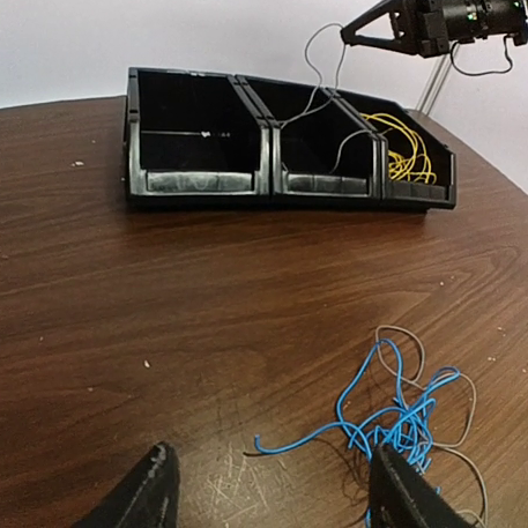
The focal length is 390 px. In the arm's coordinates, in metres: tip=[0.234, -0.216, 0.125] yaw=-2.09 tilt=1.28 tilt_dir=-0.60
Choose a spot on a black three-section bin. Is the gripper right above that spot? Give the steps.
Black three-section bin: at (212, 140)
Spot straight below the gripper: (218, 527)
Gap right in the image ≈ -0.051 m
Gap up in the image ≈ 0.391 m
Image right, in the arm's axes = (cos(yaw), sin(yaw)) = (cos(-2.09), sin(-2.09)) = (-0.496, -0.868)
Image up, in the arm's axes = (-sin(yaw), cos(yaw)) = (0.868, -0.496)
Move = gap right × image right + gap up × image up = -0.051 × (-0.496, -0.868) + 0.391 × (0.868, -0.496) = (0.365, -0.150) m
Target = tip + move = (0.234, -0.216) + (0.365, -0.150) = (0.599, -0.366) m
Length of the move = √(0.365² + (-0.150)²) = 0.395 m
Lined up (within 0.02 m)? 0.395 ≥ 0.02, so no
